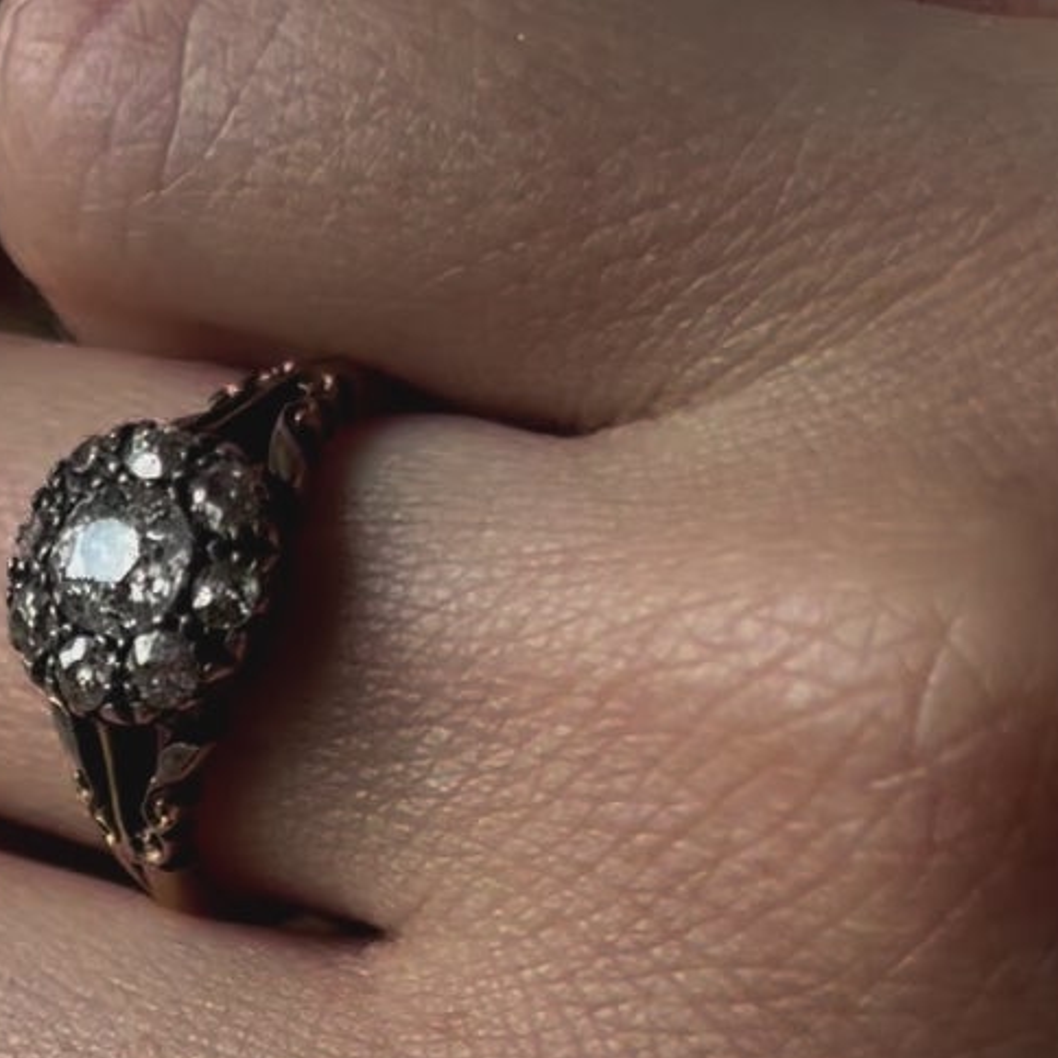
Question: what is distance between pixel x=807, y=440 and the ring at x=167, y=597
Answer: About 2.4 cm.

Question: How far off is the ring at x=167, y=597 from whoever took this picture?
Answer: About 17.1 cm.

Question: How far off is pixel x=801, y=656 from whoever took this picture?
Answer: About 16.4 cm.

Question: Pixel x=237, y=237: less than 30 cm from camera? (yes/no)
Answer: Yes.

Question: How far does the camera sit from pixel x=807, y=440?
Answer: About 16.8 cm.

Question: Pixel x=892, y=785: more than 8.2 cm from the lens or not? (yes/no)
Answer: Yes.

